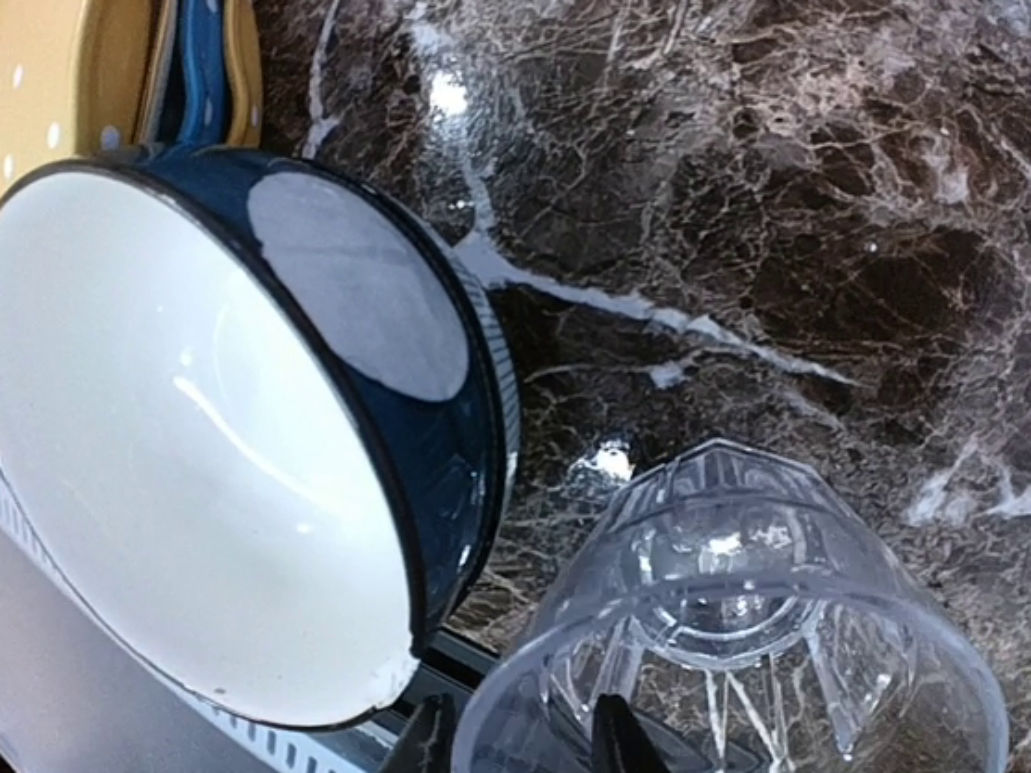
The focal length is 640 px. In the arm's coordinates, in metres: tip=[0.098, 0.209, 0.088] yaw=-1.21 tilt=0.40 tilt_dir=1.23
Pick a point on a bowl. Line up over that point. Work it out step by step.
Bowl: pixel (191, 501)
Going straight down, the gripper lands at: (609, 554)
Error right in the picture ≈ -0.088 m
Error up in the picture ≈ 0.020 m
Picture right, in the arm's axes = (cos(yaw), sin(yaw)) = (cos(-1.21), sin(-1.21)) = (0.353, -0.936)
Picture up, in the arm's axes = (-sin(yaw), cos(yaw)) = (0.936, 0.353)
Move = error right × picture right + error up × picture up = -0.088 × (0.353, -0.936) + 0.020 × (0.936, 0.353) = (-0.012, 0.089) m
New position = tip + move = (0.098, 0.209) + (-0.012, 0.089) = (0.086, 0.298) m
Distance to move = √((-0.012)² + 0.089²) = 0.090 m
Lined up already (within 0.02 m)? 0.090 ≥ 0.02, so no
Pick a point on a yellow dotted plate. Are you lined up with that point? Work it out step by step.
Yellow dotted plate: pixel (50, 30)
Going straight down, the gripper lands at: (609, 554)
Error right in the picture ≈ -0.149 m
Error up in the picture ≈ 0.150 m
Picture right, in the arm's axes = (cos(yaw), sin(yaw)) = (cos(-1.21), sin(-1.21)) = (0.353, -0.936)
Picture up, in the arm's axes = (-sin(yaw), cos(yaw)) = (0.936, 0.353)
Move = error right × picture right + error up × picture up = -0.149 × (0.353, -0.936) + 0.150 × (0.936, 0.353) = (0.088, 0.192) m
New position = tip + move = (0.098, 0.209) + (0.088, 0.192) = (0.186, 0.401) m
Distance to move = √(0.088² + 0.192²) = 0.211 m
Lined up (within 0.02 m)? 0.211 ≥ 0.02, so no
